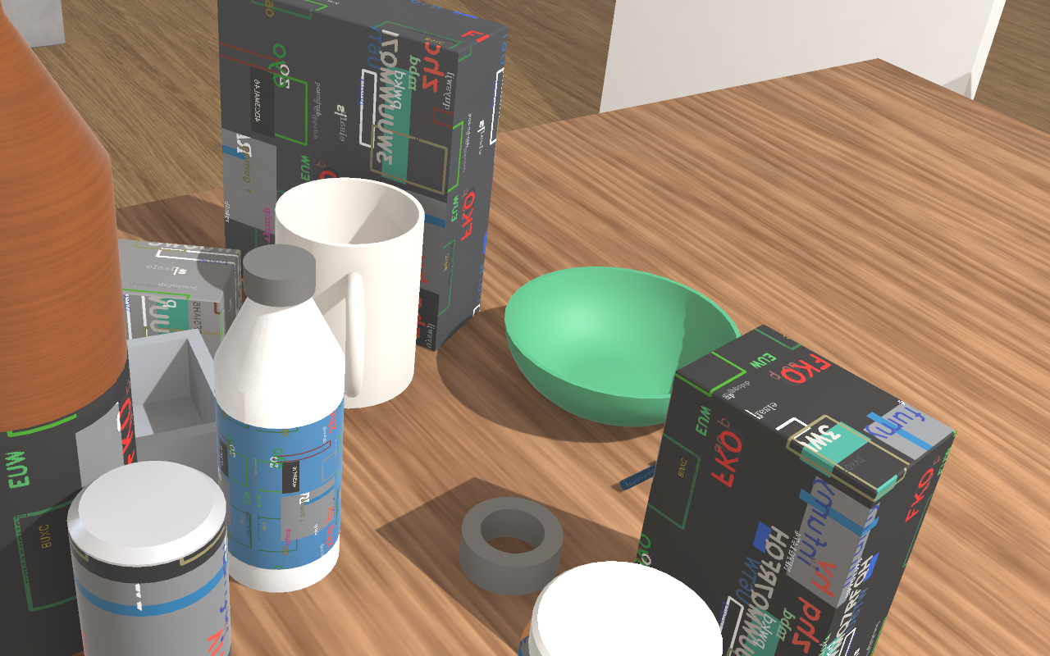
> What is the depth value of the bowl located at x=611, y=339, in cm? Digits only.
77.0
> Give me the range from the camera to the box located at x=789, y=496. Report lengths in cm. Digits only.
47.6
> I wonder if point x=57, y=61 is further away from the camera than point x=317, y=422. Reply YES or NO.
YES
